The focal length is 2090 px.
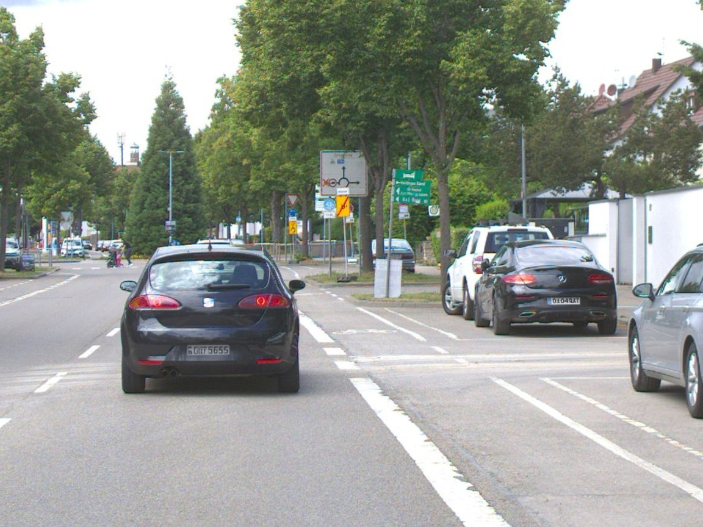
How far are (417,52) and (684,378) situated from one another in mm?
26516

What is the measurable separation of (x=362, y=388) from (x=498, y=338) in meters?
9.14

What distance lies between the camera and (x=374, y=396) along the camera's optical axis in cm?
1985

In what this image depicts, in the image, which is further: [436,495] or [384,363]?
[384,363]

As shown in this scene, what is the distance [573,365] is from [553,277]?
6125mm

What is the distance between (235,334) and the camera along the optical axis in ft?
62.7

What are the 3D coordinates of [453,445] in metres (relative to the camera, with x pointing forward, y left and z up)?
(15.46, -0.75, -1.34)

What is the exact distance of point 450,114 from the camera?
4601 cm

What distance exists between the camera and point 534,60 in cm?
4442

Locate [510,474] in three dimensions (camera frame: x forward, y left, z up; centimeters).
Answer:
(1370, -104, -137)

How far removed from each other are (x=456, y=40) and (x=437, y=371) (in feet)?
77.8

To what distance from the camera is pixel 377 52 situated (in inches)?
1770

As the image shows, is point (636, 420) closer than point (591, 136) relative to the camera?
Yes

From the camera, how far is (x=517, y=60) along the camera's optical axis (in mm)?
44321

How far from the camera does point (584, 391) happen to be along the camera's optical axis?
67.1 ft

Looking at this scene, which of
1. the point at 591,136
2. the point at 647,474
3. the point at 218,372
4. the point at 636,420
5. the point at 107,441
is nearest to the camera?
the point at 647,474

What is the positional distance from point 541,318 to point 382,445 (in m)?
15.2

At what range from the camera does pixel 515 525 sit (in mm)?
11249

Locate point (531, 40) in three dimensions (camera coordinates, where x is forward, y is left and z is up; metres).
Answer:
(44.44, -3.81, 4.69)

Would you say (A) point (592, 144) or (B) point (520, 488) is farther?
(A) point (592, 144)

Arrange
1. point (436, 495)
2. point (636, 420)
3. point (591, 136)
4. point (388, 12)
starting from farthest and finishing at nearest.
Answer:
point (591, 136) → point (388, 12) → point (636, 420) → point (436, 495)

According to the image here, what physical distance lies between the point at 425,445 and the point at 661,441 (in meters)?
1.84

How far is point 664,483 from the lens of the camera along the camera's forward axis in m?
13.1
